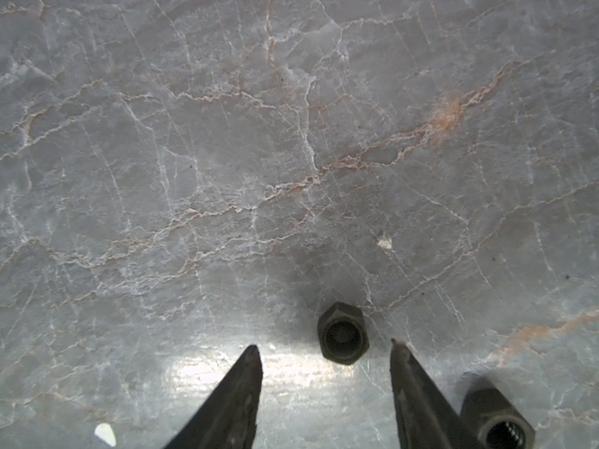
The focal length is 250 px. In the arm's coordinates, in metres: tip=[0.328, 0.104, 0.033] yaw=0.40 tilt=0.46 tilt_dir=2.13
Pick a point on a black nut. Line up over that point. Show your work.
Black nut: at (342, 334)
Spot straight below the gripper: (323, 342)
Gap right in the image: about 0.008 m
Gap up in the image: about 0.001 m
Image right, in the arm's axes = (cos(yaw), sin(yaw)) = (cos(0.40), sin(0.40)) = (0.921, 0.389)
Image up, in the arm's axes = (-sin(yaw), cos(yaw)) = (-0.389, 0.921)
Move = gap right * image right + gap up * image up = 0.008 * (0.921, 0.389) + 0.001 * (-0.389, 0.921) = (0.007, 0.004) m
Goal = tip + move = (0.328, 0.104) + (0.007, 0.004) = (0.335, 0.108) m
Distance to move = sqrt(0.007^2 + 0.004^2) = 0.008 m
Lined up before moving (within 0.02 m)? 0.008 < 0.02, so yes
